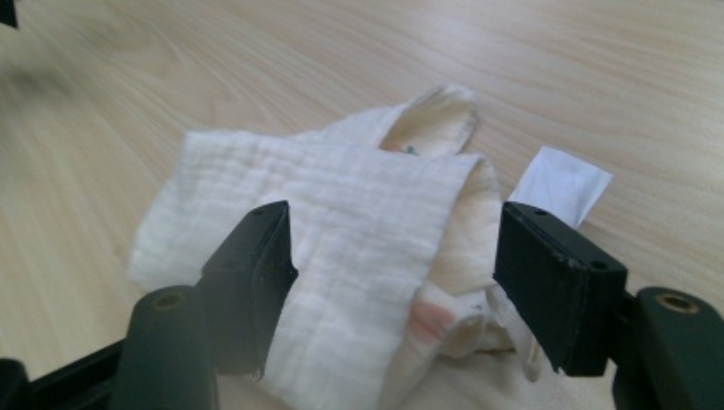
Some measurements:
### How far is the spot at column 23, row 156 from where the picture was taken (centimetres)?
25.7 centimeters from the camera.

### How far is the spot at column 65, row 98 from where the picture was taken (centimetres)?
28.6 centimeters from the camera.

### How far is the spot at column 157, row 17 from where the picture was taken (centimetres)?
32.6 centimeters from the camera.

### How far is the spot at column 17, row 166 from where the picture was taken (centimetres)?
25.2 centimeters from the camera.

